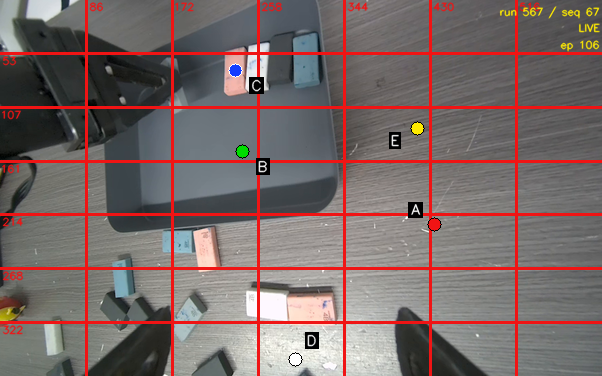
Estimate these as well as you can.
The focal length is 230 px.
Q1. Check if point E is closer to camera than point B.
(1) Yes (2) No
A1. (1)

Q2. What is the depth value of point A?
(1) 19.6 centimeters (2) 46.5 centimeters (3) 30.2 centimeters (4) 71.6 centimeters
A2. (1)

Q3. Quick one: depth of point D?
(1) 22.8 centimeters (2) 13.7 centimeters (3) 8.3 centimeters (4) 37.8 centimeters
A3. (1)

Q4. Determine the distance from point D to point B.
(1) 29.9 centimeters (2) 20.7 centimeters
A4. (2)

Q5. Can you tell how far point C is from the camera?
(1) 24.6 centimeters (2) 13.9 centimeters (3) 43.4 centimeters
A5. (1)

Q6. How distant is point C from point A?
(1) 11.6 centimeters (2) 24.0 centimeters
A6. (2)

